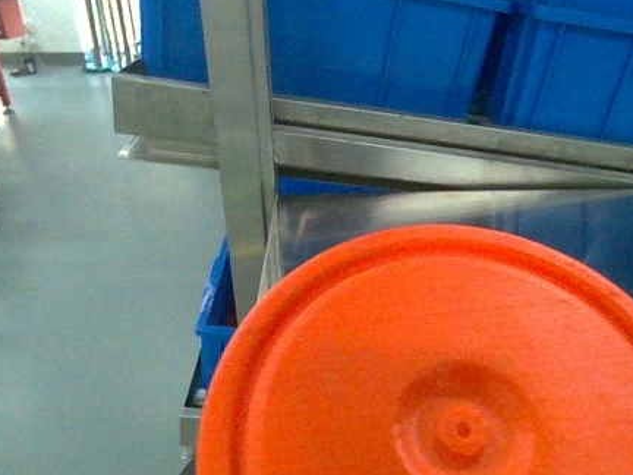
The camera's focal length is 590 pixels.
What distance separates the capacitor near x=460, y=427 from the camera?
[A] 149 millimeters
[B] 99 millimeters
[C] 66 millimeters
[C]
closer one? the point at x=507, y=427 / the point at x=400, y=27
[A] the point at x=400, y=27
[B] the point at x=507, y=427
[B]
How much greater is the camera distance to the point at x=622, y=109 than to the point at x=531, y=289?
[A] 475 millimeters
[B] 325 millimeters
[C] 694 millimeters
[D] 1015 millimeters
[C]
If I'm looking through this camera, how far away is the point at x=232, y=144?
[A] 2002 millimeters
[B] 410 millimeters
[C] 695 millimeters
[D] 1180 millimeters
[C]
depth of the point at x=475, y=276
[A] 68 millimeters
[B] 24 millimeters
[C] 41 millimeters
[D] 15 millimeters
[A]
Tell me how far it is between the capacitor near x=460, y=427 and the point at x=619, y=75.
[A] 802 millimeters
[B] 420 millimeters
[A]
